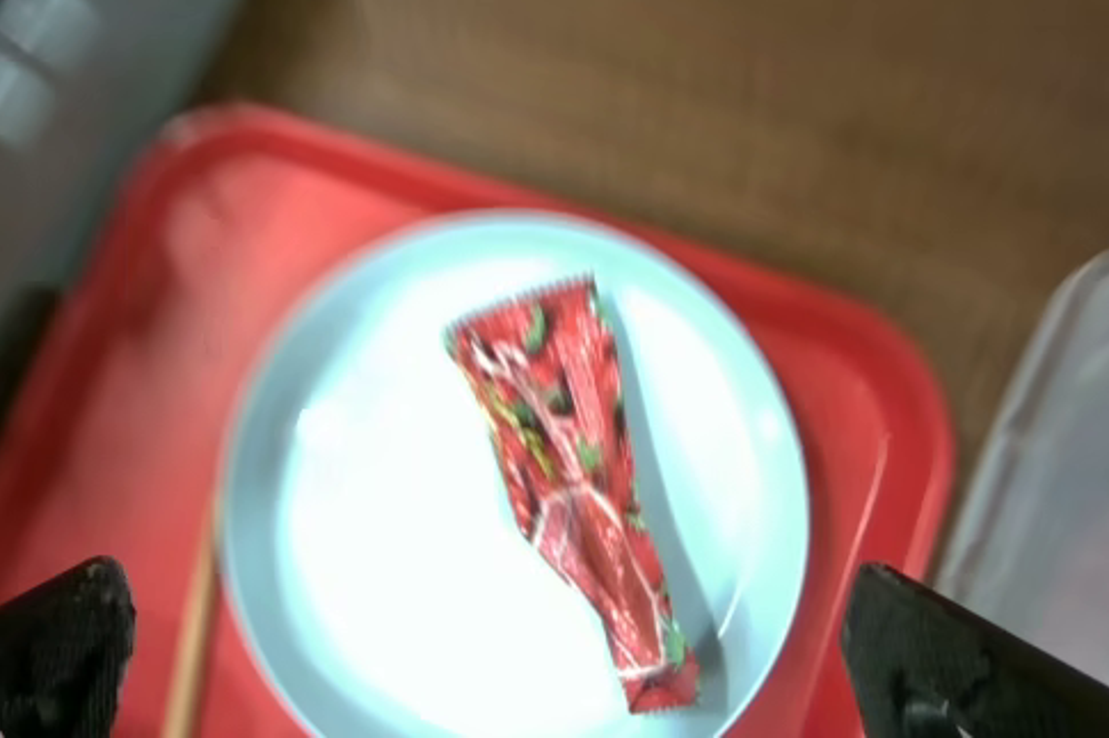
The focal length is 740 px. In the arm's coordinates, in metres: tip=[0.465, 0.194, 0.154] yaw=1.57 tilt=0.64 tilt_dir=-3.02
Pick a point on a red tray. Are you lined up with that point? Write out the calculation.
Red tray: pixel (261, 193)
Where the gripper would land if lowered straight down: (529, 527)
Gap right in the picture ≈ -0.103 m
Gap up in the picture ≈ 0.123 m
Picture right, in the arm's axes = (cos(yaw), sin(yaw)) = (cos(1.57), sin(1.57)) = (0.001, 1.000)
Picture up, in the arm's axes = (-sin(yaw), cos(yaw)) = (-1.000, 0.001)
Move = gap right × picture right + gap up × picture up = -0.103 × (0.001, 1.000) + 0.123 × (-1.000, 0.001) = (-0.123, -0.103) m
New position = tip + move = (0.465, 0.194) + (-0.123, -0.103) = (0.342, 0.091) m
Distance to move = √((-0.123)² + (-0.103)²) = 0.160 m
Lined up (within 0.02 m)? 0.160 ≥ 0.02, so no
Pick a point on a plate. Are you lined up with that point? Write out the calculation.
Plate: pixel (419, 634)
Where the gripper would land if lowered straight down: (529, 527)
Gap right in the picture ≈ -0.038 m
Gap up in the picture ≈ -0.036 m
Picture right, in the arm's axes = (cos(yaw), sin(yaw)) = (cos(1.57), sin(1.57)) = (0.001, 1.000)
Picture up, in the arm's axes = (-sin(yaw), cos(yaw)) = (-1.000, 0.001)
Move = gap right × picture right + gap up × picture up = -0.038 × (0.001, 1.000) + (-0.036) × (-1.000, 0.001) = (0.036, -0.038) m
New position = tip + move = (0.465, 0.194) + (0.036, -0.038) = (0.501, 0.156) m
Distance to move = √(0.036² + (-0.038)²) = 0.052 m
Lined up (within 0.02 m)? 0.052 ≥ 0.02, so no
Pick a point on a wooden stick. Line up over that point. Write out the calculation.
Wooden stick: pixel (186, 682)
Where the gripper would land if lowered straight down: (529, 527)
Gap right in the picture ≈ -0.119 m
Gap up in the picture ≈ -0.055 m
Picture right, in the arm's axes = (cos(yaw), sin(yaw)) = (cos(1.57), sin(1.57)) = (0.001, 1.000)
Picture up, in the arm's axes = (-sin(yaw), cos(yaw)) = (-1.000, 0.001)
Move = gap right × picture right + gap up × picture up = -0.119 × (0.001, 1.000) + (-0.055) × (-1.000, 0.001) = (0.055, -0.119) m
New position = tip + move = (0.465, 0.194) + (0.055, -0.119) = (0.520, 0.075) m
Distance to move = √(0.055² + (-0.119)²) = 0.131 m
Lined up before moving (within 0.02 m)? 0.131 ≥ 0.02, so no
